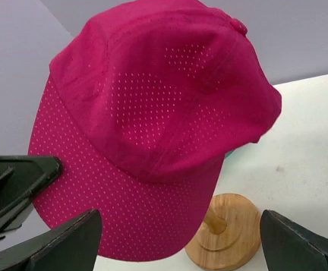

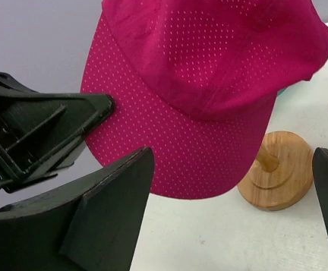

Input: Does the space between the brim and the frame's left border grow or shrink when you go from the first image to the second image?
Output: grow
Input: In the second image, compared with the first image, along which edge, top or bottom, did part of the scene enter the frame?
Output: bottom
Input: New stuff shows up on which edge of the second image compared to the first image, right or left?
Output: left
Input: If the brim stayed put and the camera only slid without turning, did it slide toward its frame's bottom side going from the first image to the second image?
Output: yes
